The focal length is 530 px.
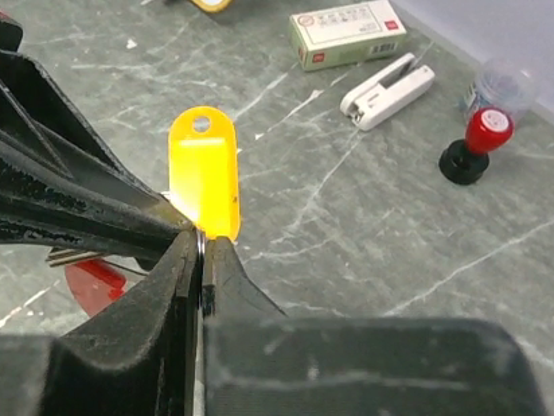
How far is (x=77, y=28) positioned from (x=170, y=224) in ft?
1.623

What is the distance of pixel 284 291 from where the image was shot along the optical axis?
1.462 ft

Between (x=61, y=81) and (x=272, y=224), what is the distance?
0.265 metres

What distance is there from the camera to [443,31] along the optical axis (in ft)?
2.057

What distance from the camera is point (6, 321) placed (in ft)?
1.317

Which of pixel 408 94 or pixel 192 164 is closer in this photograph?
pixel 192 164

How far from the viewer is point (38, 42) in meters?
0.542

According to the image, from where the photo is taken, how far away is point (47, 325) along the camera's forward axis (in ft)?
1.329

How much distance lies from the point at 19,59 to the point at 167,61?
1.346 feet

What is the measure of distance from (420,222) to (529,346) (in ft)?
0.428

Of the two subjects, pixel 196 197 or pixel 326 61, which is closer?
pixel 196 197

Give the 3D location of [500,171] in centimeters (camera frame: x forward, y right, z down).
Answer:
(53.4, 21.6, -3.6)

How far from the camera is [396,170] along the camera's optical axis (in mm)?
519

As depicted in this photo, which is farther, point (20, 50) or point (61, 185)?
point (20, 50)

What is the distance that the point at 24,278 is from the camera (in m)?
0.419

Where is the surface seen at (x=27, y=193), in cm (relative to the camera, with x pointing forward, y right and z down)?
(12.4, -6.1, -0.4)

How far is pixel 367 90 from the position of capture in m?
0.527

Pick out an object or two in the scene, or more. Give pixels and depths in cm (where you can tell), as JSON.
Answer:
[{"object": "yellow plastic tag", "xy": [205, 170], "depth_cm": 16.3}, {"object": "red tag", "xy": [98, 279]}]
